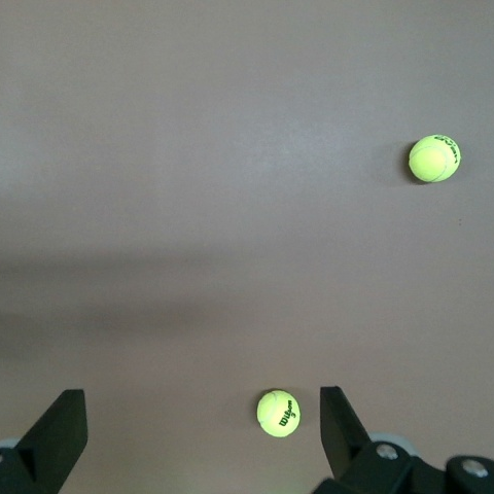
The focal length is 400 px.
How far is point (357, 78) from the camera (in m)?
0.586
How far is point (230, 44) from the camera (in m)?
0.583
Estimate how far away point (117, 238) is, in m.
0.632
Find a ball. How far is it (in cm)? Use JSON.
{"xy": [434, 162], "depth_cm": 54.6}
